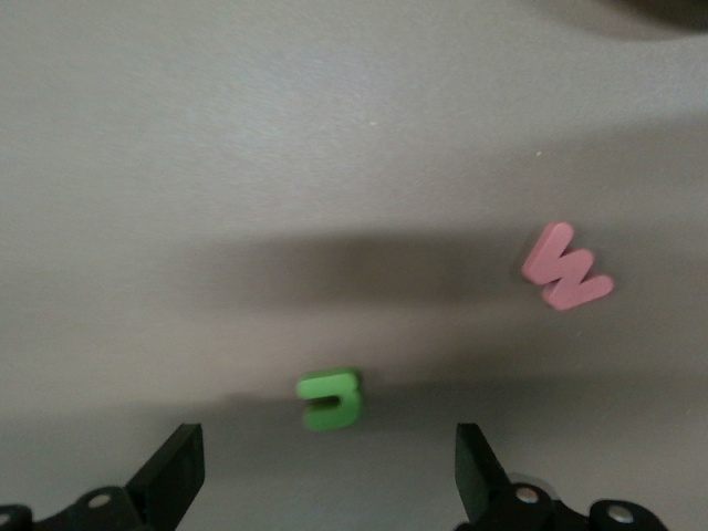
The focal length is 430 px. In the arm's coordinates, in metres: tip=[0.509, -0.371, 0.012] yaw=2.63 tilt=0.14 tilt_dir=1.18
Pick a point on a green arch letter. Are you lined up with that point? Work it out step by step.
Green arch letter: pixel (330, 399)
Spot straight below the gripper: (331, 416)
Error right in the picture: about -0.001 m
Error up in the picture: about 0.003 m
Picture right, in the arm's axes = (cos(yaw), sin(yaw)) = (cos(2.63), sin(2.63)) = (-0.872, 0.490)
Picture up, in the arm's axes = (-sin(yaw), cos(yaw)) = (-0.490, -0.872)
Move = error right * picture right + error up * picture up = -0.001 * (-0.872, 0.490) + 0.003 * (-0.490, -0.872) = (-0.001, -0.003) m
New position = tip + move = (0.509, -0.371) + (-0.001, -0.003) = (0.508, -0.374) m
Length of the move = sqrt((-0.001)^2 + (-0.003)^2) = 0.003 m
Lined up (within 0.02 m)? 0.003 < 0.02, so yes
